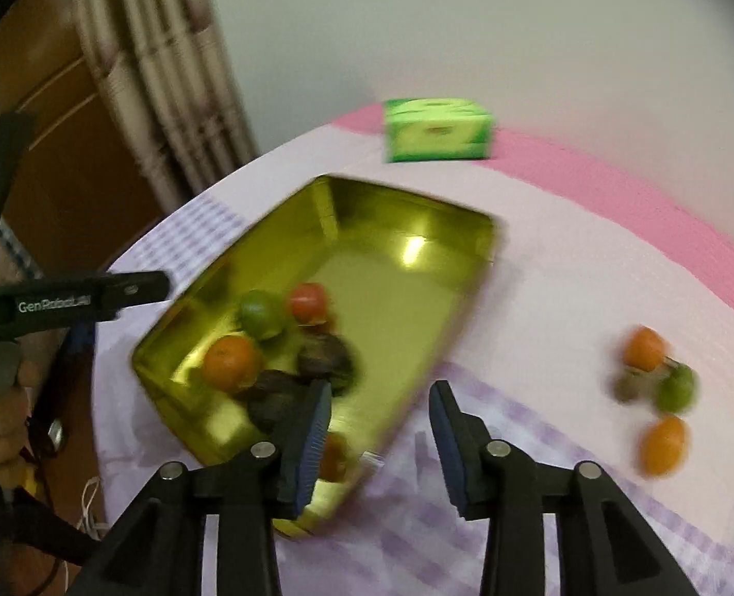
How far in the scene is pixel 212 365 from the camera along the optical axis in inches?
7.14

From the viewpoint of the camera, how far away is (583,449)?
5.53 inches

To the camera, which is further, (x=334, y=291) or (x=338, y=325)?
(x=334, y=291)

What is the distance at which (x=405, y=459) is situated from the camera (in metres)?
0.159

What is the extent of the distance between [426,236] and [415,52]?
41.0cm

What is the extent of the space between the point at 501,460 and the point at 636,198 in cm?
41.4

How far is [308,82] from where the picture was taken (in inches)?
25.44

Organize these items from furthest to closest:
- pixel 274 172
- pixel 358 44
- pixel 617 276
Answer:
1. pixel 358 44
2. pixel 274 172
3. pixel 617 276

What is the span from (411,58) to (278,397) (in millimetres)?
567

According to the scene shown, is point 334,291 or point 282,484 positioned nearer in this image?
point 282,484

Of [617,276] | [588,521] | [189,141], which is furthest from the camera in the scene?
[189,141]

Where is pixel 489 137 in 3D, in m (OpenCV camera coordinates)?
(0.148, -0.198, 0.331)

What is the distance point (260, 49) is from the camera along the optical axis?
657 mm

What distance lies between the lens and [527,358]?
0.612ft

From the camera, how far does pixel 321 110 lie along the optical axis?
2.259ft

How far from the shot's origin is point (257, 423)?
0.162m

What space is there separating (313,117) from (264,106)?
0.849 ft

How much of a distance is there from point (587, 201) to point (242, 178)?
17.74 inches

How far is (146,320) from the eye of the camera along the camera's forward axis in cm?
25.7

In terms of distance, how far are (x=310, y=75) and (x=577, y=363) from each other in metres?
0.791

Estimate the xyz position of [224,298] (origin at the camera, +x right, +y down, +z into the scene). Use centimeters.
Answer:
(-11.4, -0.1, 23.6)

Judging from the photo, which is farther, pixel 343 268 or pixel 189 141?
pixel 189 141

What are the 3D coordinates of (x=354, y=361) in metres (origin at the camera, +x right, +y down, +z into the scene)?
(-0.008, 0.039, 0.192)
